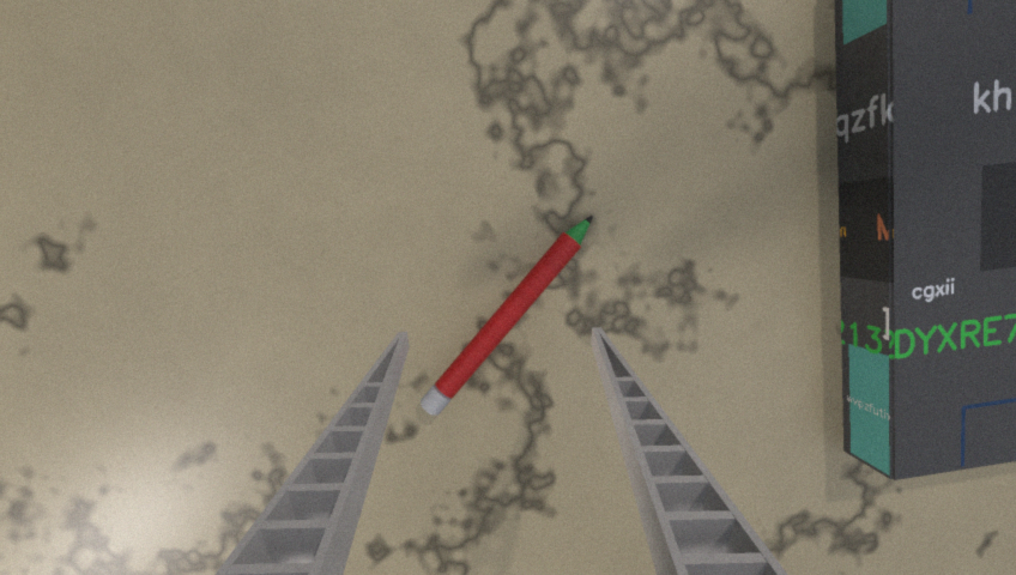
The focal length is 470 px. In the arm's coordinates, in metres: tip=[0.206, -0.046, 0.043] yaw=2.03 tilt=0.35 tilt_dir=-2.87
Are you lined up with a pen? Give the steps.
Pen: at (505, 319)
Going straight down, the gripper lands at: (497, 325)
Error right in the image ≈ 0.003 m
Error up in the image ≈ 0.002 m
Image right, in the arm's axes = (cos(yaw), sin(yaw)) = (cos(2.03), sin(2.03)) = (-0.443, 0.896)
Image up, in the arm's axes = (-sin(yaw), cos(yaw)) = (-0.896, -0.443)
Move = error right · image right + error up · image up = 0.003 · (-0.443, 0.896) + 0.002 · (-0.896, -0.443) = (-0.003, 0.002) m
Goal = tip + move = (0.206, -0.046) + (-0.003, 0.002) = (0.203, -0.044) m
Distance to move = √((-0.003)² + 0.002²) = 0.004 m
Lined up (within 0.02 m)? 0.004 < 0.02, so yes
